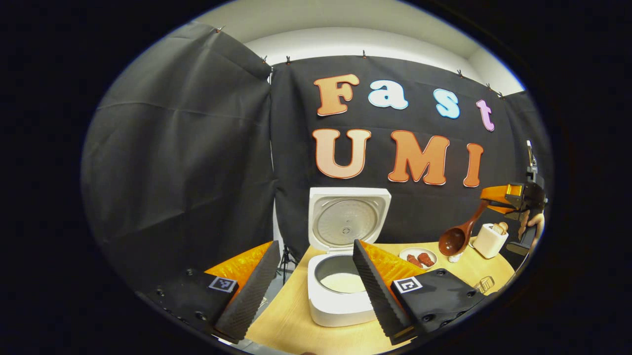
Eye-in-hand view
camera-to-point at column 342, row 91 distance	814 millimeters
camera-to-point at column 232, row 135 distance	636 millimeters
camera-to-white rice cooker located at column 340, row 296 distance	287 millimeters
camera-to-point at column 187, row 127 distance	390 millimeters
camera-to-point at column 241, row 136 distance	707 millimeters
camera-to-point at column 289, row 192 distance	1017 millimeters
